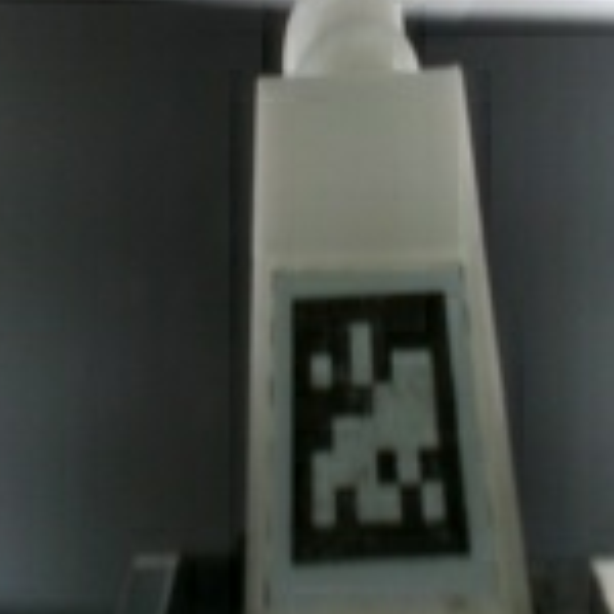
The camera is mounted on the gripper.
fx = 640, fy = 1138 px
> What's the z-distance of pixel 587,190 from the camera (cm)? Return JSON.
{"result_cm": 26}
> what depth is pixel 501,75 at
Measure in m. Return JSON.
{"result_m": 0.24}
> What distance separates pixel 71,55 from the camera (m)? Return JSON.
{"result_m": 0.25}
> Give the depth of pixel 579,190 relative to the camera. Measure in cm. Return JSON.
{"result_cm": 26}
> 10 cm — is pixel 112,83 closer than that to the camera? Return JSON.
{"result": false}
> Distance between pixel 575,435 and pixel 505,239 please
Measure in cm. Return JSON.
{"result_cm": 9}
